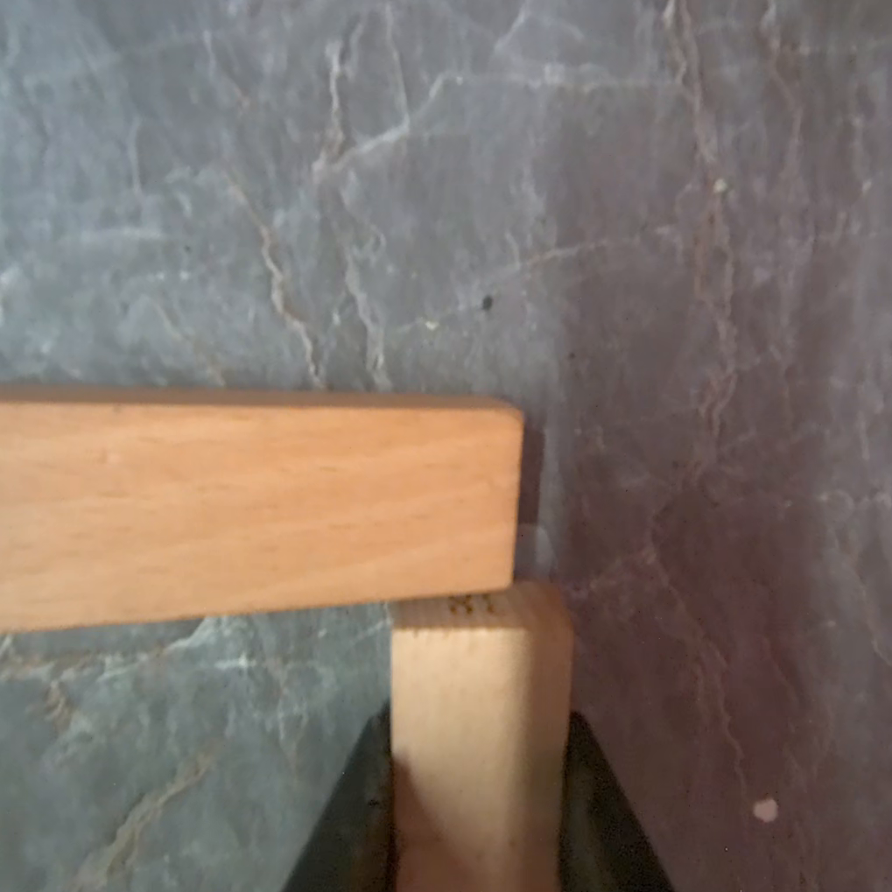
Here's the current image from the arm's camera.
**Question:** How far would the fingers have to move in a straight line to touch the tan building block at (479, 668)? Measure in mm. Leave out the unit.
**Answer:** 22

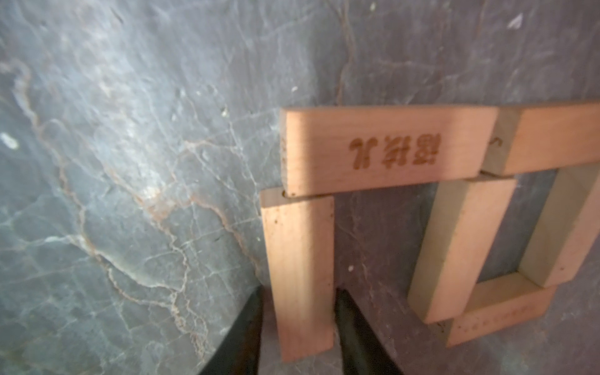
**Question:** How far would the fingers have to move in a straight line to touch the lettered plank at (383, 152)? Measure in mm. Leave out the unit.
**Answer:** 71

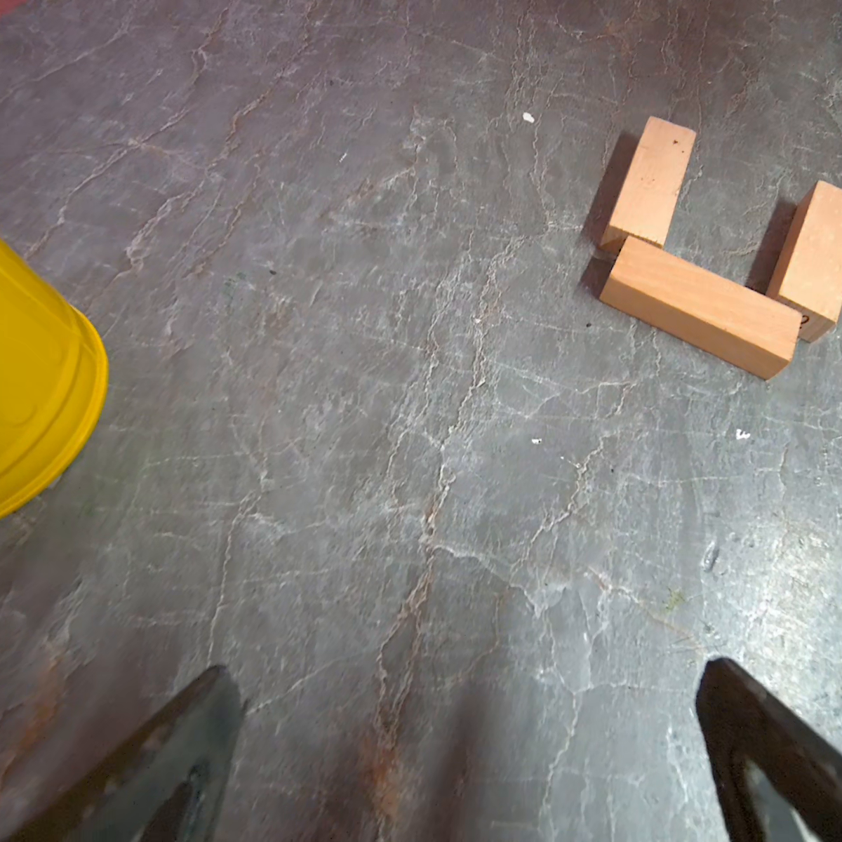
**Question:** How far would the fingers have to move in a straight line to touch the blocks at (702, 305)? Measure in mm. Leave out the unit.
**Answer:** 163

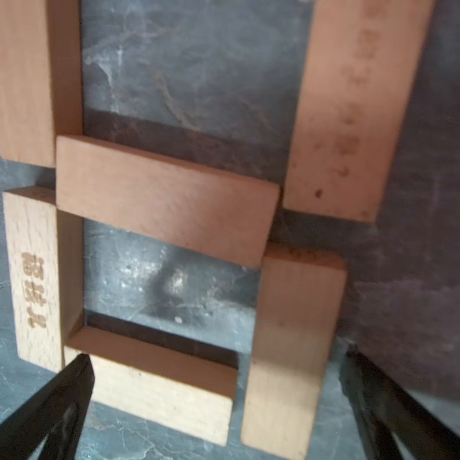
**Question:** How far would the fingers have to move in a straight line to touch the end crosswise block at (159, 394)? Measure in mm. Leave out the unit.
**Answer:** 31

